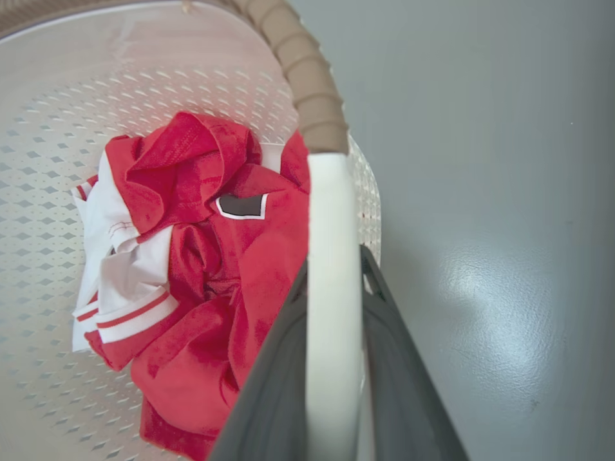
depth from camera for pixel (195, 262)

20.0 centimetres

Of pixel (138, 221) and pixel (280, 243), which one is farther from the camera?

pixel (138, 221)

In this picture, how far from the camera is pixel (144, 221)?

20.2 centimetres

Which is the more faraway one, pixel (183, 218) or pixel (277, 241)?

pixel (183, 218)

